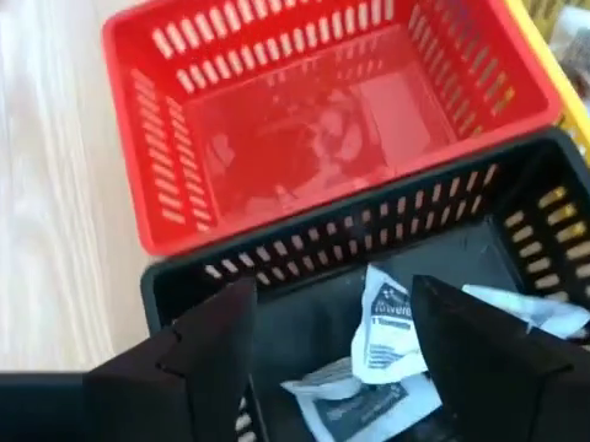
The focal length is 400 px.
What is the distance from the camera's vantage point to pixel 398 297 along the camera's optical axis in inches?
6.35

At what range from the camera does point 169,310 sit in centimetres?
14.1

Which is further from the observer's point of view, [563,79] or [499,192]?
[499,192]

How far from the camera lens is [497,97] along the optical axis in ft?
0.51

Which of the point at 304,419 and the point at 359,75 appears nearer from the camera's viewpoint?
the point at 304,419

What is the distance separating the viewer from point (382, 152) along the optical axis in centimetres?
19.5

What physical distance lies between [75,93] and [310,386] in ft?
0.70

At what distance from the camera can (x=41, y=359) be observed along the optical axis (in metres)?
0.19

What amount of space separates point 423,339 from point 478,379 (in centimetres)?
2.4

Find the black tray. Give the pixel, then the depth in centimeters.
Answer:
(305, 265), 17.0 centimeters

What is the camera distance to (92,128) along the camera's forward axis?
0.746 feet

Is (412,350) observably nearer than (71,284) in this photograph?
Yes

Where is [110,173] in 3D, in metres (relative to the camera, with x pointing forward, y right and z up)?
(0.217, -0.101, 0.026)

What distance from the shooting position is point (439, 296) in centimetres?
8.9

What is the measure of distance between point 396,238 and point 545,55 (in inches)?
3.36

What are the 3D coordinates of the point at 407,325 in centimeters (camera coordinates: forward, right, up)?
(15.1, 4.3, -4.0)

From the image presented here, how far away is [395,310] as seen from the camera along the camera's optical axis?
155 millimetres
